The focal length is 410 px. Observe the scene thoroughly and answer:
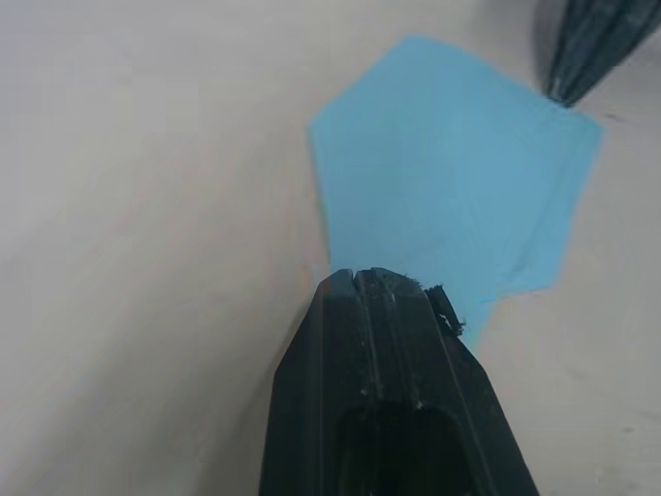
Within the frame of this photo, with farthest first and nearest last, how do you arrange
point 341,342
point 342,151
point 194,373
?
point 342,151 > point 194,373 > point 341,342

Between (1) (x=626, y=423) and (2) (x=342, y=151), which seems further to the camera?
(2) (x=342, y=151)

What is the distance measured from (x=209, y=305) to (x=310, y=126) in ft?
0.204

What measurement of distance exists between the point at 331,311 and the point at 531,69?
13.5 cm

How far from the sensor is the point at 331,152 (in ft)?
0.391

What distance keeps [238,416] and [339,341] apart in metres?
0.035

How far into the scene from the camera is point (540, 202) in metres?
0.117

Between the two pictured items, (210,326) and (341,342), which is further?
(210,326)

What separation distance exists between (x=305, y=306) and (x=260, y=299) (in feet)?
0.035

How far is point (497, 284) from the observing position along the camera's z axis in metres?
0.102

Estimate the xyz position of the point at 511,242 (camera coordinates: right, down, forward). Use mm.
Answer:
(48, -1, 108)

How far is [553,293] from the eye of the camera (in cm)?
10.3

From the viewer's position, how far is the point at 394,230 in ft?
0.340

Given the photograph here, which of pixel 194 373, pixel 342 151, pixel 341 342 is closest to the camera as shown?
pixel 341 342

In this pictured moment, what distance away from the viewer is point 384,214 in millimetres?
106

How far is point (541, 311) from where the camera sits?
0.100 m

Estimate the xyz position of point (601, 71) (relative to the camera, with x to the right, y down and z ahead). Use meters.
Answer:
(0.092, -0.060, 0.136)

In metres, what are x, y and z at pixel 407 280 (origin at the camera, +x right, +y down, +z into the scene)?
(0.015, 0.006, 0.079)

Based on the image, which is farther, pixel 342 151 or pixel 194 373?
pixel 342 151

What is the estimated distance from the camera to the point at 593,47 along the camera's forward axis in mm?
137

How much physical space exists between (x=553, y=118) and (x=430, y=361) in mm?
117

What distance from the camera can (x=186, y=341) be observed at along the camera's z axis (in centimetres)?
9.0
